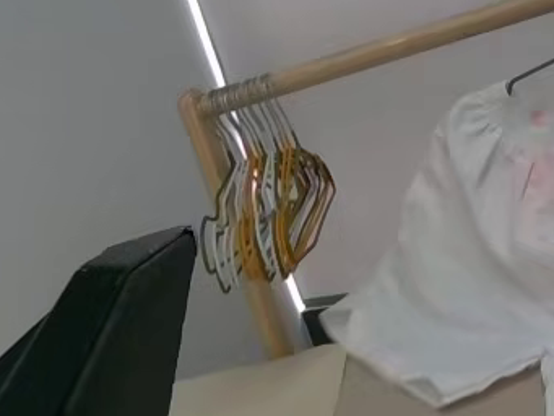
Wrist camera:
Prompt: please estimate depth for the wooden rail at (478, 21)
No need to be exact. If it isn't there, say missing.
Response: Approximately 0.71m.

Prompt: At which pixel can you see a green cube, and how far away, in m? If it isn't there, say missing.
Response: missing

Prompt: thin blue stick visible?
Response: No.

